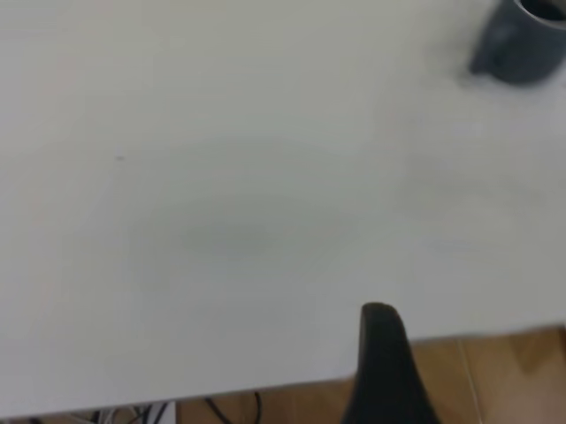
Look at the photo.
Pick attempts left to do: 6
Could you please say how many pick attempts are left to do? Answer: 6 pick attempts
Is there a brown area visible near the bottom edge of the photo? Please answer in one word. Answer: Yes
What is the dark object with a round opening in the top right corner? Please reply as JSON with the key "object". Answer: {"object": "cup"}
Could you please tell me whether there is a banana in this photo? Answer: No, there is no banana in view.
what's the real distance the spot at (393, 52) to the spot at (224, 264)
I need it in meters. Round it. Answer: 0.31 m
